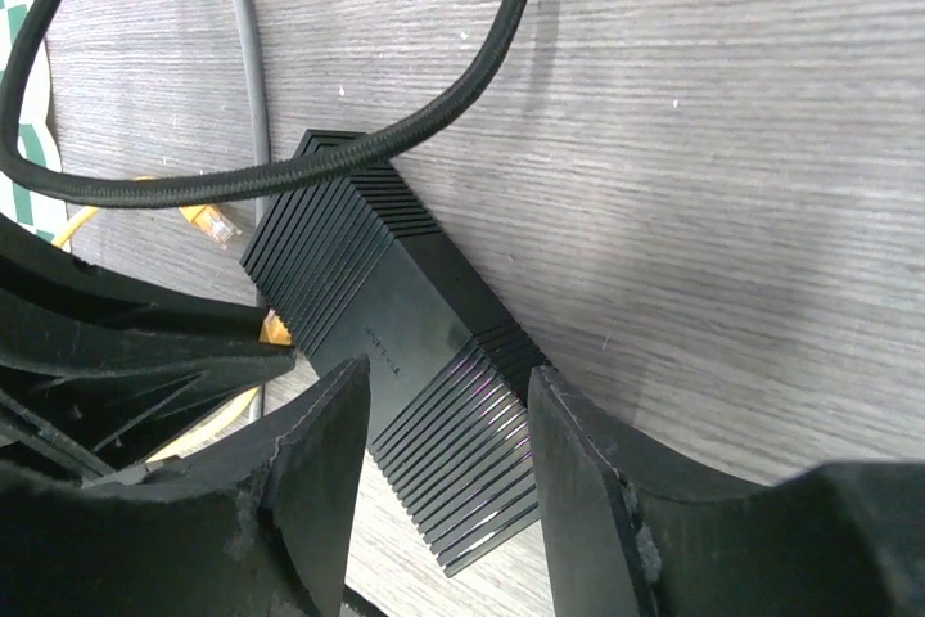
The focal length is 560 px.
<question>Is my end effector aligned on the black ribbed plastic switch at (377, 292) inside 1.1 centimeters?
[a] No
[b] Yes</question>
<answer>a</answer>
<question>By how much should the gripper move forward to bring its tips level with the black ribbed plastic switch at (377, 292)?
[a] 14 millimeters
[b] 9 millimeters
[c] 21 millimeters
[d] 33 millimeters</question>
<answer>d</answer>
